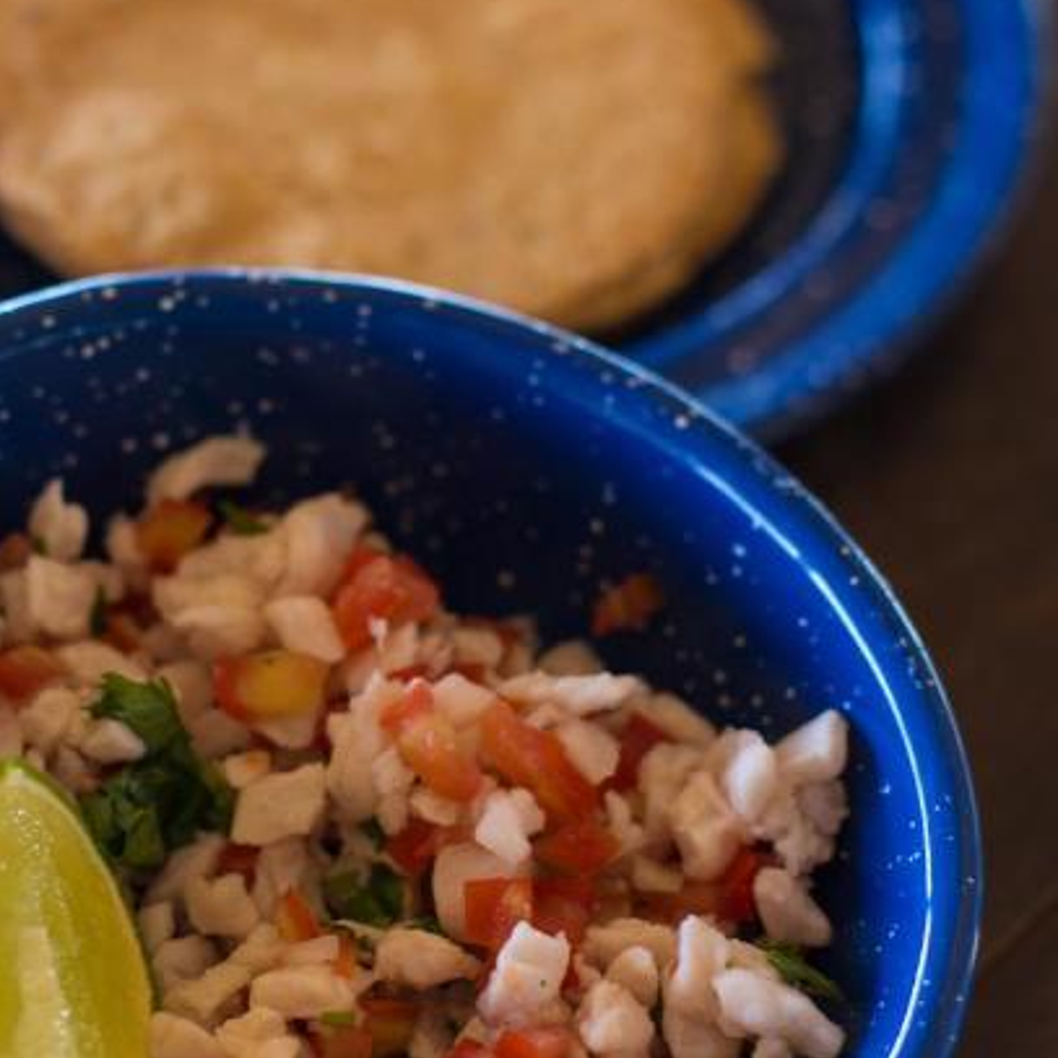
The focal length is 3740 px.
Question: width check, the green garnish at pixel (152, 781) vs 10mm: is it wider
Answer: yes

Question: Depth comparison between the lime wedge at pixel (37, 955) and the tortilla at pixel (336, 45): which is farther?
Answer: the tortilla

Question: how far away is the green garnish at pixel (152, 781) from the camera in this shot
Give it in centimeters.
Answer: 43.8cm

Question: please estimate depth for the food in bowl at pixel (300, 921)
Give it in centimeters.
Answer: 42.8cm

